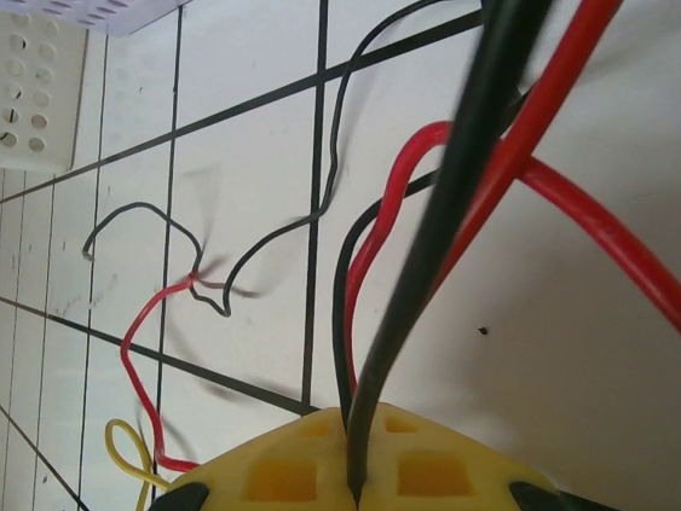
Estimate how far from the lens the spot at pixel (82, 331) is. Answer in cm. 29.2 centimetres.
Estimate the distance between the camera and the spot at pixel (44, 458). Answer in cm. 34.0 centimetres.
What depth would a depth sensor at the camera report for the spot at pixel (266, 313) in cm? 15.8 centimetres.
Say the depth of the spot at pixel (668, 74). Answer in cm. 8.0 centimetres.
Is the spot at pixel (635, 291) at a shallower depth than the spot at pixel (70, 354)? Yes.
